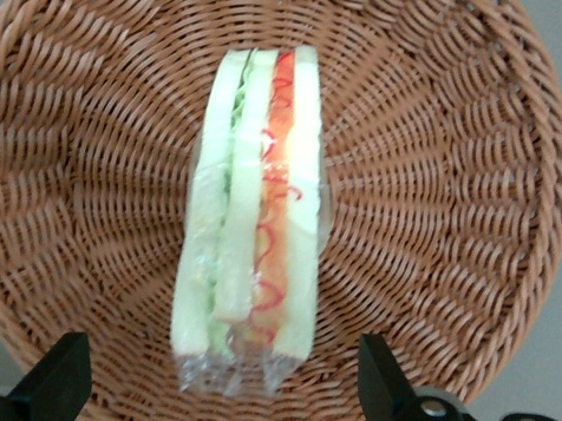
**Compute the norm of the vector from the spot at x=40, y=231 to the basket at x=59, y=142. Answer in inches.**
2.0 in

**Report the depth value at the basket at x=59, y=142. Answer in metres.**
0.245 m

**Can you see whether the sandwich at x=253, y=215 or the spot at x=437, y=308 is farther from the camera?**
the spot at x=437, y=308

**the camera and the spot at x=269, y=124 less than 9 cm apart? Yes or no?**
no

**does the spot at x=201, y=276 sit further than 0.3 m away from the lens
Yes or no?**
no

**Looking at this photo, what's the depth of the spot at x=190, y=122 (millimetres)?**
242 mm

